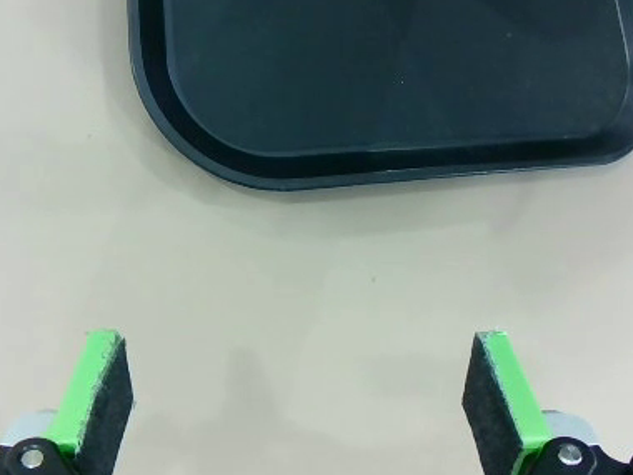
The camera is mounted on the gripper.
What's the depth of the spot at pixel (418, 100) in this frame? 26.4 cm
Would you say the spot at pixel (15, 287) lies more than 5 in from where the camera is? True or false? True
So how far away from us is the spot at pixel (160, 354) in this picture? 24.0 cm
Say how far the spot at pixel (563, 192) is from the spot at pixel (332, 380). 14.9 cm
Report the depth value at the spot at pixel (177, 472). 24.2 cm
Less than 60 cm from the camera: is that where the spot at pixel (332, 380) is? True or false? True
